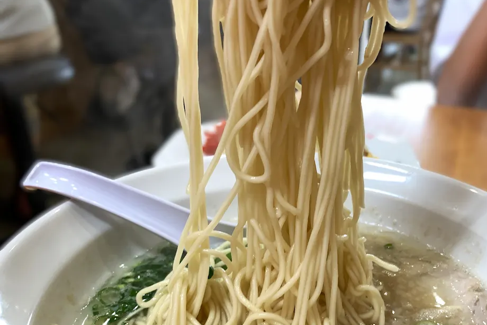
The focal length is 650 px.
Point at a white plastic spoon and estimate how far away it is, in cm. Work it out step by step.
Location: (115, 199)
Edges: (29, 170), (232, 232)
Size in the image = sqrt((232 - 29)**2 + (232 - 170)**2) = 212 px
Physical size ~ 8.9 cm
Depth = focal length * physical size / size in the image = 650 * 8.9 / 212 = 27.3 cm
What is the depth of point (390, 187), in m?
0.30
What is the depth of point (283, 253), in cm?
24.3
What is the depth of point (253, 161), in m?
0.23
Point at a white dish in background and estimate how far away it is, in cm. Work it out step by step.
Location: (378, 127)
Edges: (153, 156), (422, 125)
Size in the image = sqrt((422 - 153)**2 + (156 - 125)**2) = 271 px
Physical size ~ 17.8 cm
Depth = focal length * physical size / size in the image = 650 * 17.8 / 271 = 42.7 cm
